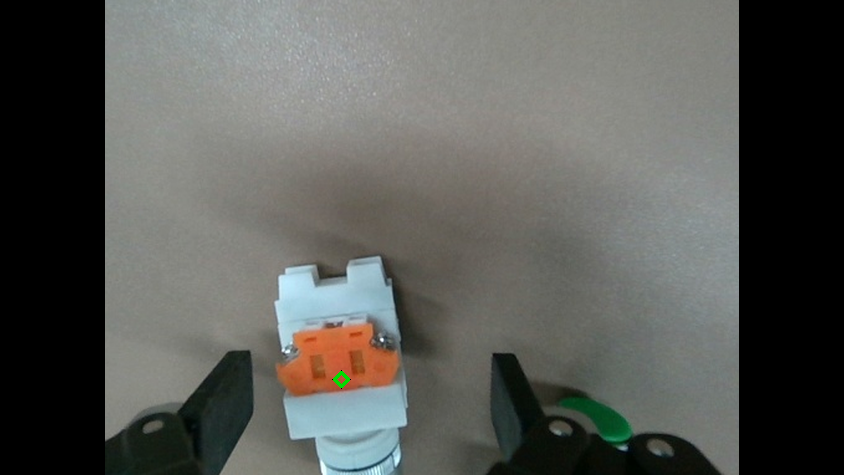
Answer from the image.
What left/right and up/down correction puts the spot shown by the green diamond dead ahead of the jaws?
left by 0.8 cm and up by 1.0 cm
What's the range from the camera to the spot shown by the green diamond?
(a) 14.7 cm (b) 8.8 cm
(a)
